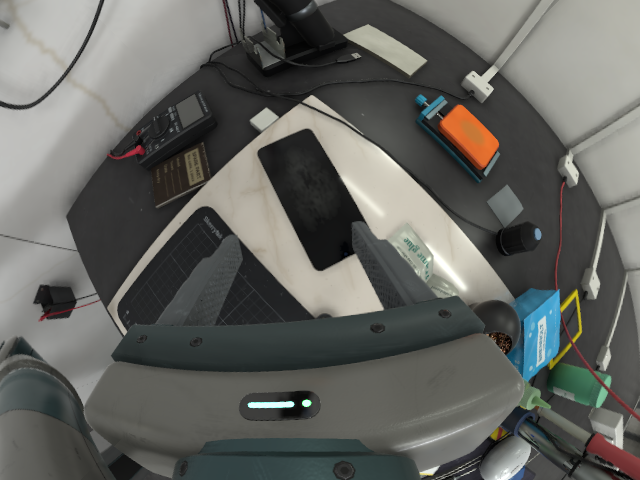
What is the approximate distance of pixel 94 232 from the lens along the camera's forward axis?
0.850 ft

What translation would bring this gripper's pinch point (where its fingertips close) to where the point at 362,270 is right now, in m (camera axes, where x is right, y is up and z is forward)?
(0.065, -0.031, 0.045)

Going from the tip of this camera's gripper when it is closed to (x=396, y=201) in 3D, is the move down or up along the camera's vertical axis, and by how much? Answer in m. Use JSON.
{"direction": "up", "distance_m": 0.045}

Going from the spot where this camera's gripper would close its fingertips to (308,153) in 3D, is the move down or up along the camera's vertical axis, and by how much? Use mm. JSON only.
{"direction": "up", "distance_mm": 101}

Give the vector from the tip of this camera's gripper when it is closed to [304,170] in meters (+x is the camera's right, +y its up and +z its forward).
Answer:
(0.003, 0.079, 0.059)

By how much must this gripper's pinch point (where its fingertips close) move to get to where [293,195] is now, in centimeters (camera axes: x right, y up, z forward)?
(-0.8, 4.9, 5.4)

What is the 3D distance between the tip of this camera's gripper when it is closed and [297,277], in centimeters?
5.7

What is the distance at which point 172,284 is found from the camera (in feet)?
0.79

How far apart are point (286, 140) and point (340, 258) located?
151mm

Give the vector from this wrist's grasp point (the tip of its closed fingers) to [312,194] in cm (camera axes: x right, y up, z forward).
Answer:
(1.3, 5.0, 5.4)

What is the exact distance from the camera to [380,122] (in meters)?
0.29

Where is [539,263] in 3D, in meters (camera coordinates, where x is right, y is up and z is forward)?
(0.338, -0.036, 0.268)

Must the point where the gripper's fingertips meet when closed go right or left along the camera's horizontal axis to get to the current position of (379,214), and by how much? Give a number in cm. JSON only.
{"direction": "right", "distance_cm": 8.6}

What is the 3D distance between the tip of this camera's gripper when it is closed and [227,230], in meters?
0.09

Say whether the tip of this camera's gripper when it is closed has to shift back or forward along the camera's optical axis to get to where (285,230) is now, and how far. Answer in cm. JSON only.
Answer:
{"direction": "forward", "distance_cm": 5.0}

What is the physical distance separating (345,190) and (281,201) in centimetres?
7.1

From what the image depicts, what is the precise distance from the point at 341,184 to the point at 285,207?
0.218 feet

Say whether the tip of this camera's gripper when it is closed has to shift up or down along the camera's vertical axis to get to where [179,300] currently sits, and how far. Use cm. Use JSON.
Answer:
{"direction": "down", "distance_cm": 3.0}

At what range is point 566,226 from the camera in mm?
280

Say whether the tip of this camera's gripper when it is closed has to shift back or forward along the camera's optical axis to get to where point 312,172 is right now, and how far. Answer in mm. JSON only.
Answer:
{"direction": "forward", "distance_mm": 58}
